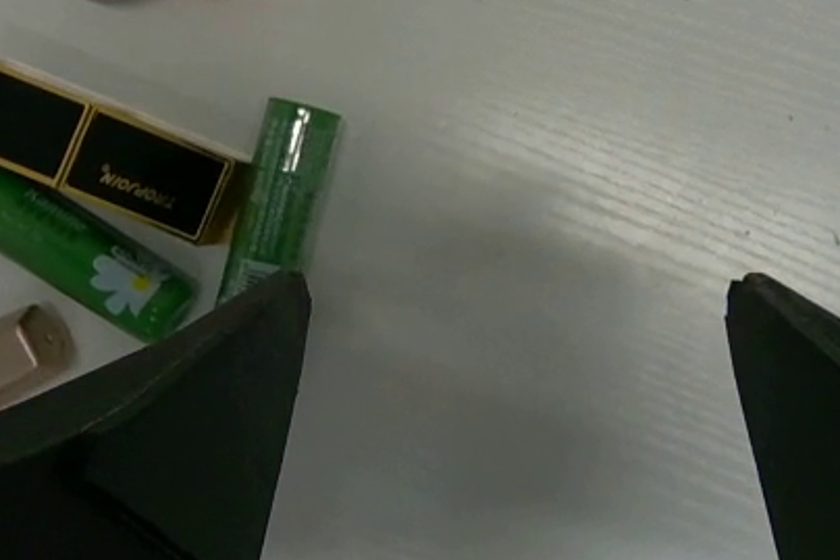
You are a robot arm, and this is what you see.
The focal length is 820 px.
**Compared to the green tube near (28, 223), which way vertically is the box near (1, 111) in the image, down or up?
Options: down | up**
up

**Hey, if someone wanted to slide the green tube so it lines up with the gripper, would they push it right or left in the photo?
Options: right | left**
right

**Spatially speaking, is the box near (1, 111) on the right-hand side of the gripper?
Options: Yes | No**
No

